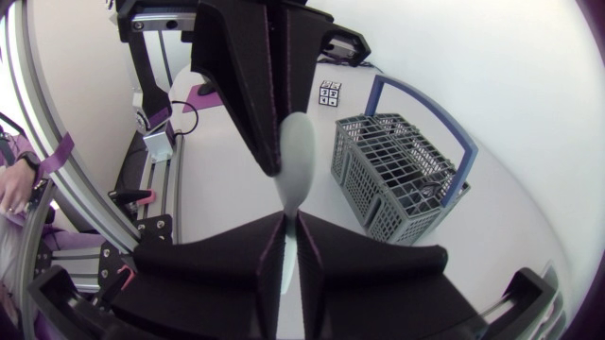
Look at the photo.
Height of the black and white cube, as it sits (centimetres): 6.3
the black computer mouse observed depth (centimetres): 73.5
